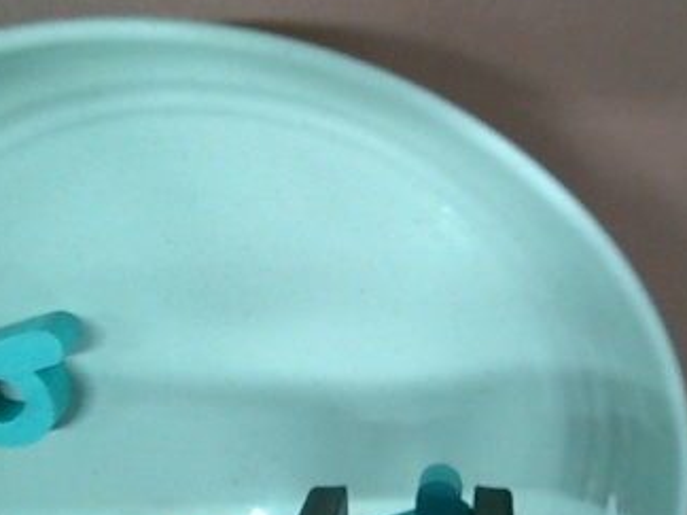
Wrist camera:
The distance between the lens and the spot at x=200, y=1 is 15.7 centimeters.
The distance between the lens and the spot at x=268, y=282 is 17.2 centimeters.
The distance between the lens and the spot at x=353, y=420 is 18.4 centimeters.
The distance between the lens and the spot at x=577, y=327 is 15.9 centimeters.
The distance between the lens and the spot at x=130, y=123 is 15.6 centimeters.
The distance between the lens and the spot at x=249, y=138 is 15.6 centimeters.
